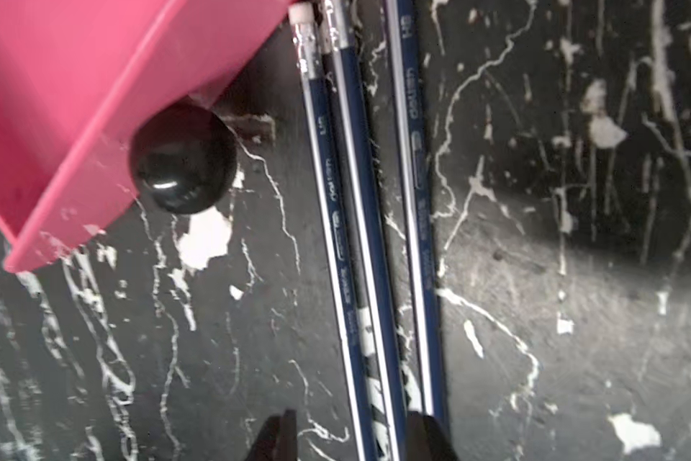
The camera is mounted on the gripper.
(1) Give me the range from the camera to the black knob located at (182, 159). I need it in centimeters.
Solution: Around 13.2cm
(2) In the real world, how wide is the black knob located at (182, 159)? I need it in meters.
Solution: Around 0.028m
